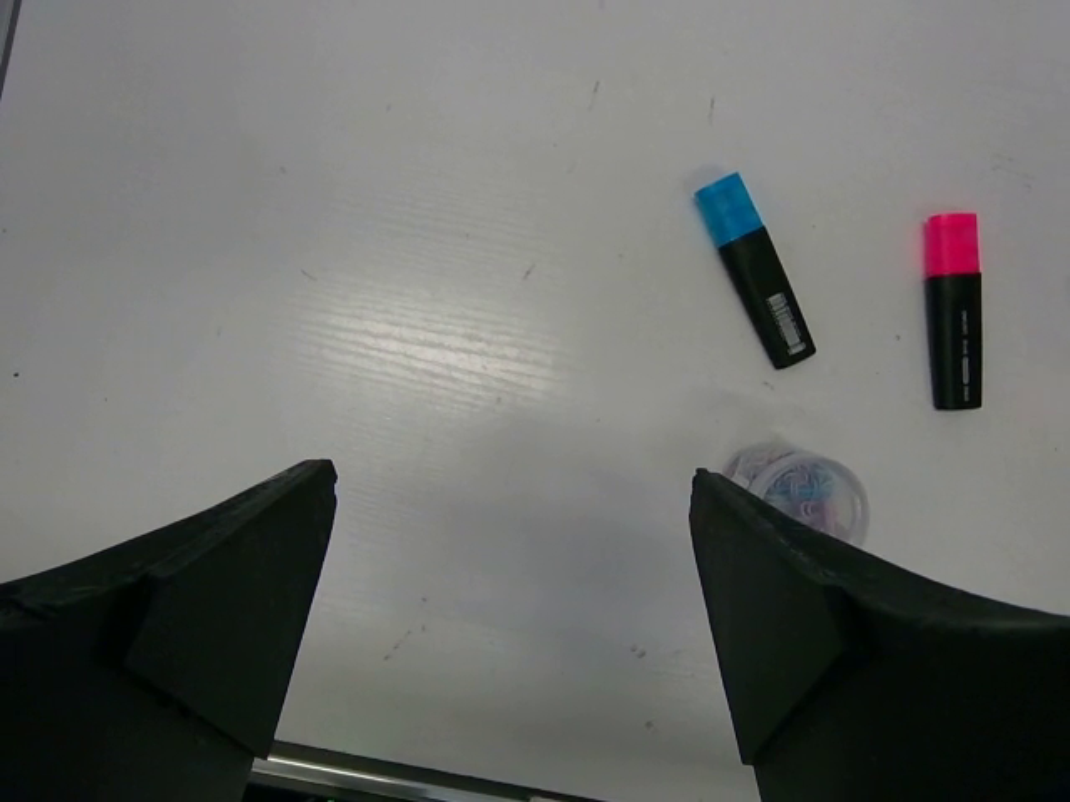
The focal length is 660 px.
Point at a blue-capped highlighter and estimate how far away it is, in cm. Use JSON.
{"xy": [738, 229], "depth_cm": 34.1}
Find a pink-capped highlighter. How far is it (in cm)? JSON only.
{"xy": [953, 251], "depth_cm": 34.5}
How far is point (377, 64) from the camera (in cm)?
34.9
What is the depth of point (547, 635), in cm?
35.2
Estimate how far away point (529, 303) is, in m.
0.352
